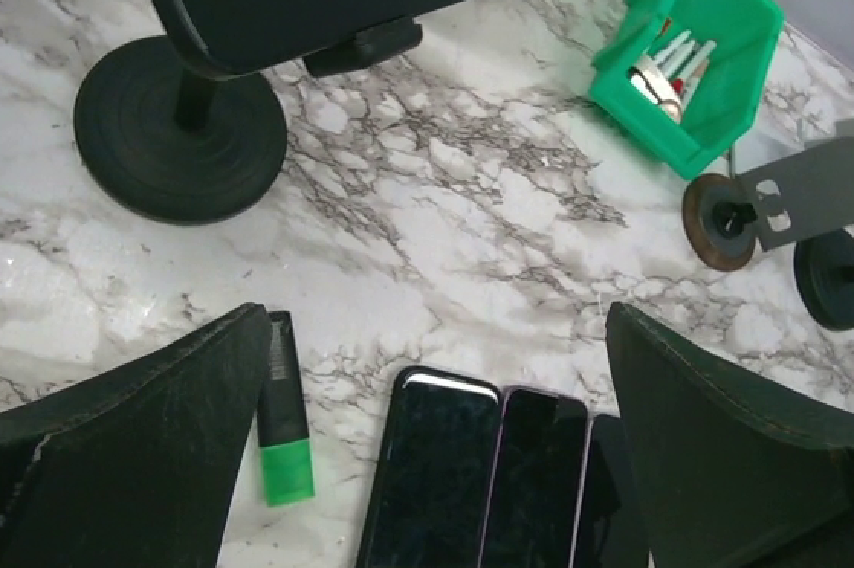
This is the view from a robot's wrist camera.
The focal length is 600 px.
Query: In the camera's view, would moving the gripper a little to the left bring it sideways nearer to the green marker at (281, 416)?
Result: yes
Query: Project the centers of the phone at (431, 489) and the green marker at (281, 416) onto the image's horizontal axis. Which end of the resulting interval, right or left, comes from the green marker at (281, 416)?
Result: left
